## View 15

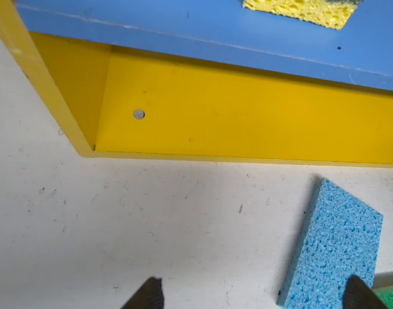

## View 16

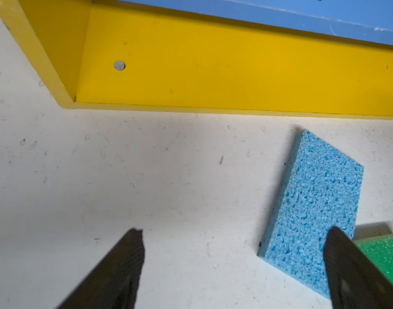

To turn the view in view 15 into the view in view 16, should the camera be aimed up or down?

Down

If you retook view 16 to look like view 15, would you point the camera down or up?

Up

